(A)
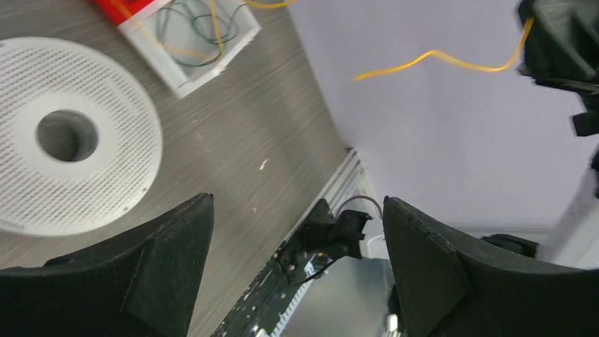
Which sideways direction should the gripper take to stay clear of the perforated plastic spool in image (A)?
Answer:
right
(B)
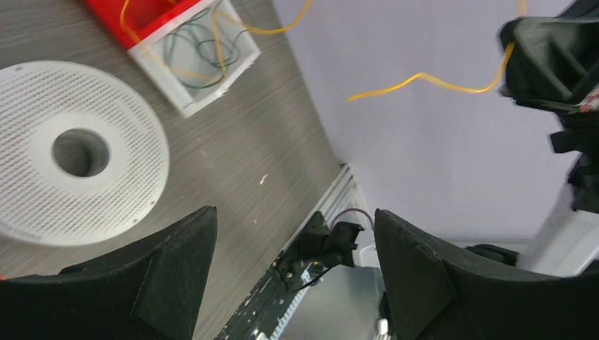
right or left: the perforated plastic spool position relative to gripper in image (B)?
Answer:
left
